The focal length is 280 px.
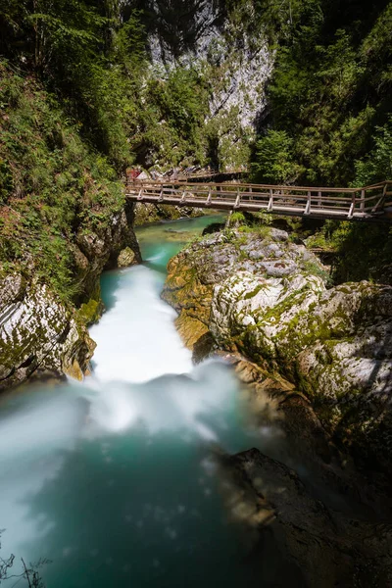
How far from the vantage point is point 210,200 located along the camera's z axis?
12039 mm

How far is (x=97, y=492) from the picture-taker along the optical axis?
159 inches

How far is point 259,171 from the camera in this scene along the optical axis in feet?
62.0

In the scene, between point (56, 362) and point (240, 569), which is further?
point (56, 362)

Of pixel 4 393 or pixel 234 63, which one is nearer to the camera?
pixel 4 393

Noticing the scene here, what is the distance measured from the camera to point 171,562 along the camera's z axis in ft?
10.9

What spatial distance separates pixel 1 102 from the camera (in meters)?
6.41

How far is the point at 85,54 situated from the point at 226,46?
2550 cm

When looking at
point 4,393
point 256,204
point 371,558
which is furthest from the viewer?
point 256,204

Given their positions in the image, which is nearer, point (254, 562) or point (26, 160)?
point (254, 562)

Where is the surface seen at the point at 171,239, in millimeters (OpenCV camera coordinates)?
(-1666, -3627, 18578)

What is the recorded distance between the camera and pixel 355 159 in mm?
13242

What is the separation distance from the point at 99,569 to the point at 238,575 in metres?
1.60

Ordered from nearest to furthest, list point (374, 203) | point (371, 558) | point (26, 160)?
point (371, 558) < point (26, 160) < point (374, 203)

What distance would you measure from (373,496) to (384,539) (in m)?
0.93

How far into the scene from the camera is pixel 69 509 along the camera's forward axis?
12.4ft

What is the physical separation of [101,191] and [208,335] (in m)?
5.63

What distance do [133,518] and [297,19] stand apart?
1426 inches

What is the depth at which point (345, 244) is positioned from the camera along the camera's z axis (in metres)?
11.4

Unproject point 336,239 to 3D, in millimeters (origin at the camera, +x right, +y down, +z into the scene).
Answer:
(6120, -2367, 12125)

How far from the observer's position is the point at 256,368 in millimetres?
6086

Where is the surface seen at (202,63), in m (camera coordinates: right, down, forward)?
(0.63, -22.92, 27.67)

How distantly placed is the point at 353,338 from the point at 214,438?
306 cm
